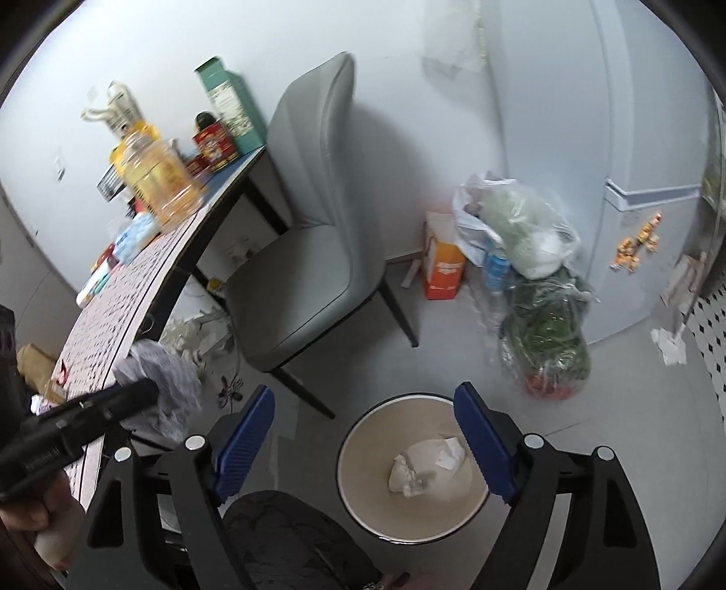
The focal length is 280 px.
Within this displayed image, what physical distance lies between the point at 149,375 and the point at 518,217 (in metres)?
0.720

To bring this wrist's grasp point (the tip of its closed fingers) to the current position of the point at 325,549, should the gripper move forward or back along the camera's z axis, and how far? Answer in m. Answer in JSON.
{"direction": "forward", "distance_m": 0.127}

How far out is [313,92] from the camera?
510 mm

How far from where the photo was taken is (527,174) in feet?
2.192

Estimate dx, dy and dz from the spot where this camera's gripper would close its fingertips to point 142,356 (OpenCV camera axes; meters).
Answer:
(-0.139, -0.009, 0.003)

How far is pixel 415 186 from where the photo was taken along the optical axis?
0.895m

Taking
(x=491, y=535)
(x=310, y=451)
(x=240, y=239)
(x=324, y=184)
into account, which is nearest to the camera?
(x=324, y=184)

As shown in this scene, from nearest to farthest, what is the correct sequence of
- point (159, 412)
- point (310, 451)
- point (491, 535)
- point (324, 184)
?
point (159, 412) → point (324, 184) → point (491, 535) → point (310, 451)

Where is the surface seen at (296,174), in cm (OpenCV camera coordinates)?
(-19.4, -39.8, 72.5)

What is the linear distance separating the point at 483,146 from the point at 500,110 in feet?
0.500

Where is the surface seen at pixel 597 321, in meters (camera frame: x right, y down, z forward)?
(0.676, 0.029, 0.591)

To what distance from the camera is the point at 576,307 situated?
0.533m

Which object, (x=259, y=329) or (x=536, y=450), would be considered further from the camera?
(x=259, y=329)

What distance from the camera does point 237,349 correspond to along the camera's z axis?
127.5 centimetres

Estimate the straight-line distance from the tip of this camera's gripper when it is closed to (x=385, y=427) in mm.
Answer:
386

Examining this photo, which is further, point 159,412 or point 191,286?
point 191,286

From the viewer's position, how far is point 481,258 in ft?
2.552

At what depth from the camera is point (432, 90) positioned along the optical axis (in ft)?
2.049

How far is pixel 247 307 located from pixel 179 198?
0.350 m

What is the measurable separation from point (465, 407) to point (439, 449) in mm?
535

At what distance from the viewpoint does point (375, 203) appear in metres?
0.953

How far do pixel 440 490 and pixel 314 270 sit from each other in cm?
59.8

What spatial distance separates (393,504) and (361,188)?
2.104 feet

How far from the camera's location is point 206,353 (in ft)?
4.183

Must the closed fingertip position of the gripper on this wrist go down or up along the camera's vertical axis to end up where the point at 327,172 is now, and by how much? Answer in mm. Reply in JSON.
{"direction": "up", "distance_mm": 270}

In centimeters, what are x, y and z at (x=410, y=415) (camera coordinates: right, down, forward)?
(8.5, 18.5, 46.9)

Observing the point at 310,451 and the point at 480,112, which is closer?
the point at 480,112
